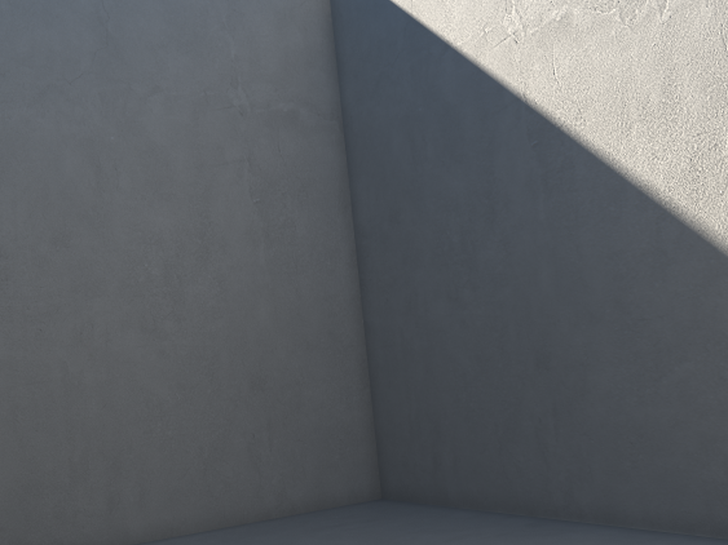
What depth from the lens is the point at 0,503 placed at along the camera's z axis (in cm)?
460

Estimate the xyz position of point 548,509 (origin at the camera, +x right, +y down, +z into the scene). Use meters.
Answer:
(0.74, 0.96, 4.66)

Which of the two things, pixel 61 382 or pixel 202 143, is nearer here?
pixel 61 382

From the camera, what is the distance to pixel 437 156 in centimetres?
513

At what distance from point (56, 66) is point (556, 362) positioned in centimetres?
248

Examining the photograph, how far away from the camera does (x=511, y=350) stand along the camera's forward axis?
4799 millimetres

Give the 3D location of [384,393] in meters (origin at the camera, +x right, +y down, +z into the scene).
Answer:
(0.10, 0.59, 5.57)

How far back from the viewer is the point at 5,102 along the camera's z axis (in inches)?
189

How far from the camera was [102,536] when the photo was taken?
15.9ft

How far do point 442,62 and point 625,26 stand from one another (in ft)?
3.42

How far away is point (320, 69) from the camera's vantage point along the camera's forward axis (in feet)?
18.7

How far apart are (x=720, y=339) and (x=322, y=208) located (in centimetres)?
226

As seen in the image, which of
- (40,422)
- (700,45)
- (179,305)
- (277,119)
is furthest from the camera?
(277,119)

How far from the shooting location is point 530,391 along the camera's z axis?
4712mm

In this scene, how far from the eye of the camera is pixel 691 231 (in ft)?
13.2

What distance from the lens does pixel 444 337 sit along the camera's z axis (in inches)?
203

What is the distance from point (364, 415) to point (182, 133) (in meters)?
1.63

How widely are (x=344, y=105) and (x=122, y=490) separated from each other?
2183 millimetres

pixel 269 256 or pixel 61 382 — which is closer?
pixel 61 382

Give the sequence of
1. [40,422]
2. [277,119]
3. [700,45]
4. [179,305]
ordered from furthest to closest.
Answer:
[277,119]
[179,305]
[40,422]
[700,45]

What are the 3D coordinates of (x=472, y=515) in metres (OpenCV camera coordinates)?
(0.46, 1.03, 4.89)

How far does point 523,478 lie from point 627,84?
5.42ft
